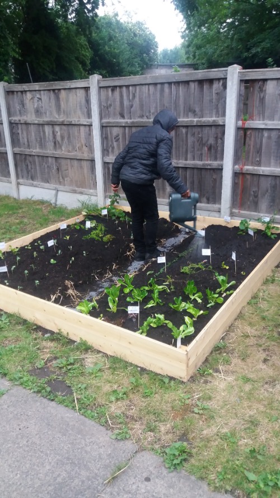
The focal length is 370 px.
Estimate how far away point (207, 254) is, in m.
4.08
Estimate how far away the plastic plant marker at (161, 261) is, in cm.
409.8
